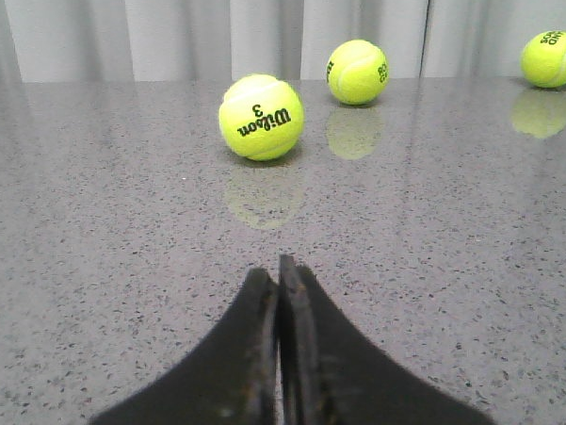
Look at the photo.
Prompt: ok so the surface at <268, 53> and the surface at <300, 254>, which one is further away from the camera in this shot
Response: the surface at <268, 53>

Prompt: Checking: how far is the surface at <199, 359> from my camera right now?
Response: 7.6 centimetres

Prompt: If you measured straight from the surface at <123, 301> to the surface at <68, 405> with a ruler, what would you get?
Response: 6.2 centimetres

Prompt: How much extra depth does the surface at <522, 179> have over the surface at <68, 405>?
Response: 16.5 centimetres

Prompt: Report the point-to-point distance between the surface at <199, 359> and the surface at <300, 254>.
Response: 19.3 centimetres

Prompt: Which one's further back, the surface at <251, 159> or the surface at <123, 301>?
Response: the surface at <251, 159>

